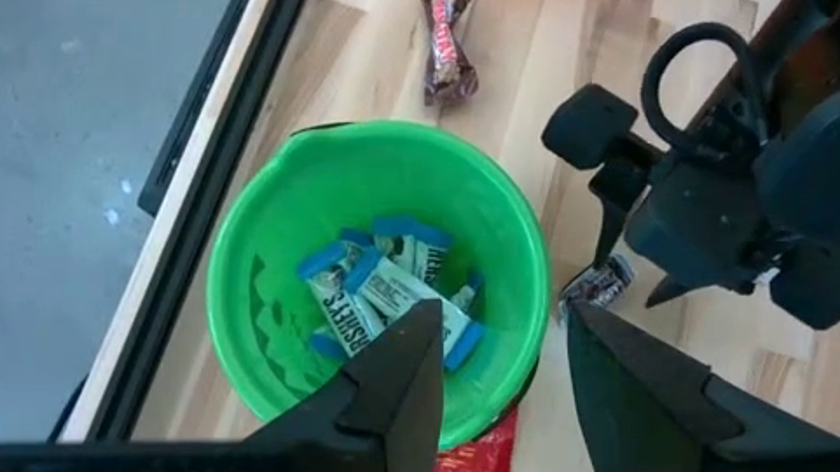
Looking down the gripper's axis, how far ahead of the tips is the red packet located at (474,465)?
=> I'd say 8.1 inches.
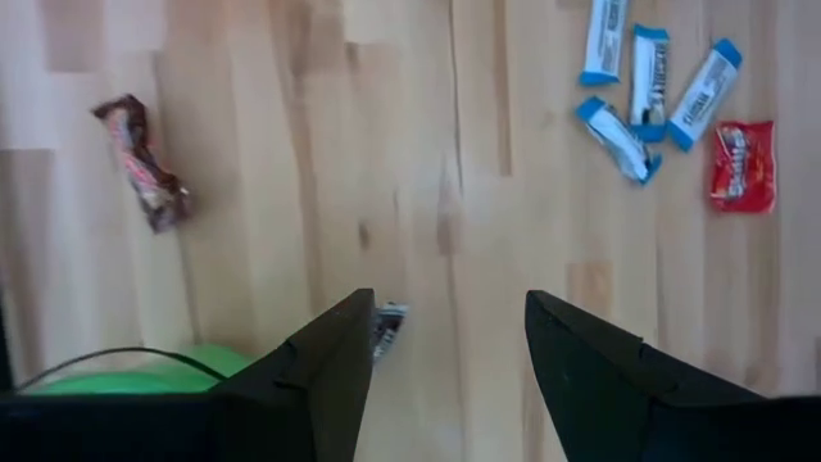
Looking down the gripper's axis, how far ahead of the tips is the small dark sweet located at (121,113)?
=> I'd say 8.1 inches.
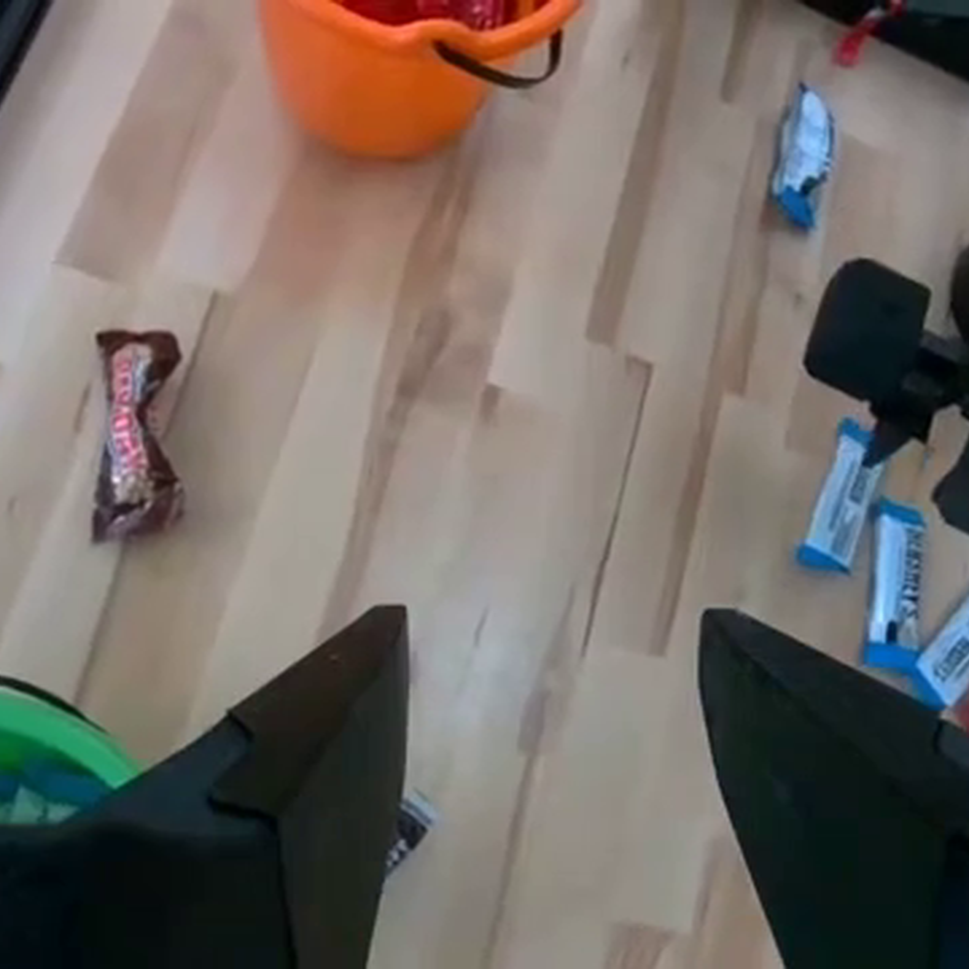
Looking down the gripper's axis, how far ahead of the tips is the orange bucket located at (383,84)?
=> I'd say 12.8 inches.
